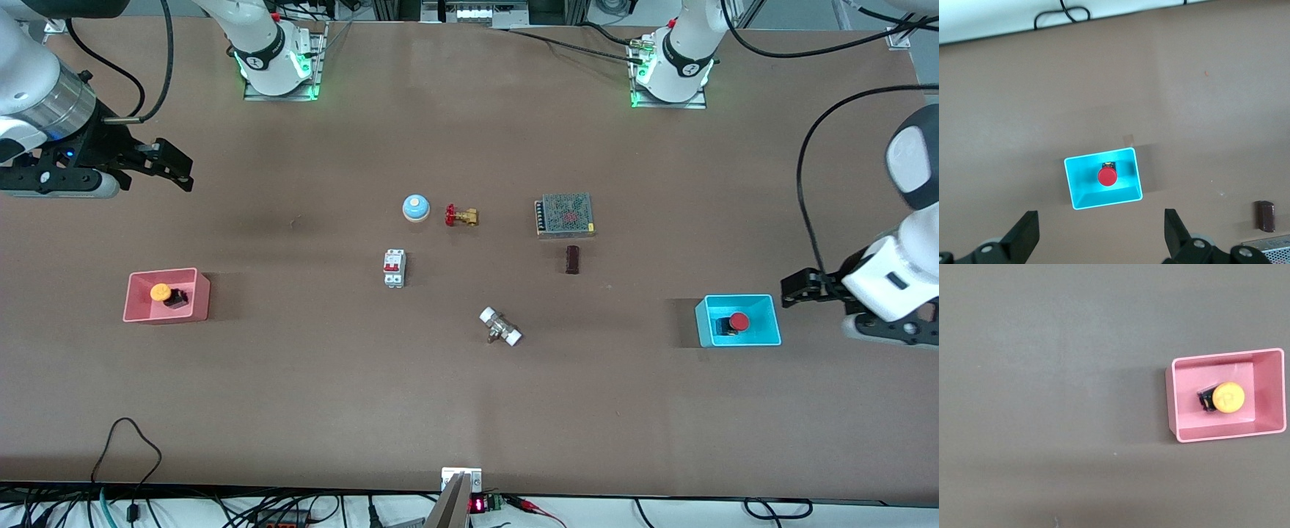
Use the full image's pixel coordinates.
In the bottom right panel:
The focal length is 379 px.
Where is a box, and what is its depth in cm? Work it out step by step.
Position in the image: (1228, 432)
Edges: (1173, 401), (1284, 390)
Apparent span = √((1284 − 1173)² + (401 − 390)²) = 112 px
Physical span ≈ 14.5 cm
Distance = focal length × physical span / apparent span = 379 × 14.5 / 112 = 49.1 cm
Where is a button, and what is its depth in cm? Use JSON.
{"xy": [1229, 398], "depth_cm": 47.3}
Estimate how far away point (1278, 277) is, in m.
0.530
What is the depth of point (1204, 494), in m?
0.573
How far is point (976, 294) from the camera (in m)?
0.535
